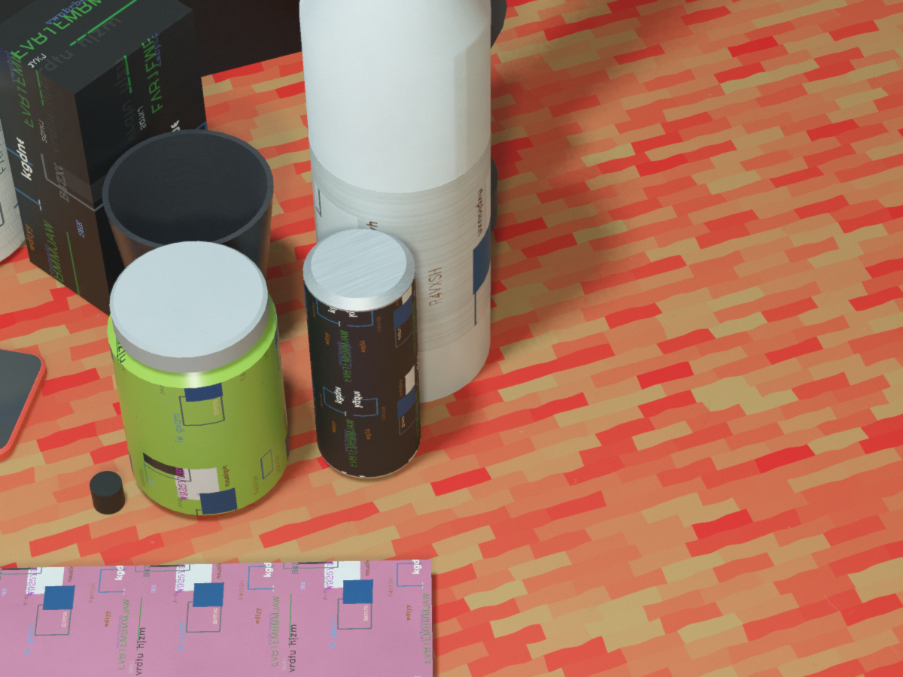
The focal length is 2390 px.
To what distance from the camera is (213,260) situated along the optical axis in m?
1.141

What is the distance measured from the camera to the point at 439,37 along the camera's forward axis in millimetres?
1068

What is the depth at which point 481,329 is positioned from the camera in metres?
1.236

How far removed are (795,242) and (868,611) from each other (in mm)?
247

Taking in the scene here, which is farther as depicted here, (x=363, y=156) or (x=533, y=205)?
(x=533, y=205)

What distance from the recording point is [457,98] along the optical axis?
109.5 centimetres

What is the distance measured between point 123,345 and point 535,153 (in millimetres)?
336

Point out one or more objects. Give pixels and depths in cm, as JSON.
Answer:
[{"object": "cap", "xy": [107, 492], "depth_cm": 118.7}, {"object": "box", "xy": [89, 118], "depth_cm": 117.9}]

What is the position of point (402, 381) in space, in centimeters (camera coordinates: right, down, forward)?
(-2.4, 2.1, 116.0)

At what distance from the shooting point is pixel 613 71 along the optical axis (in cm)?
141.0

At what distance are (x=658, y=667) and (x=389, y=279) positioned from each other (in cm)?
22.4

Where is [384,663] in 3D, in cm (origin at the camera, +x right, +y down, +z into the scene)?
(-3.1, 15.2, 112.1)

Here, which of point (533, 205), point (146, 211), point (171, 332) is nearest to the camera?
point (171, 332)

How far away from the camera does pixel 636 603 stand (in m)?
1.157

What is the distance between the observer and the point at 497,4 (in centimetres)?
120.3

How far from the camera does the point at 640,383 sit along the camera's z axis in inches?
49.20

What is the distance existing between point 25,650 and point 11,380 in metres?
0.174

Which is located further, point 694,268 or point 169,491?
point 694,268
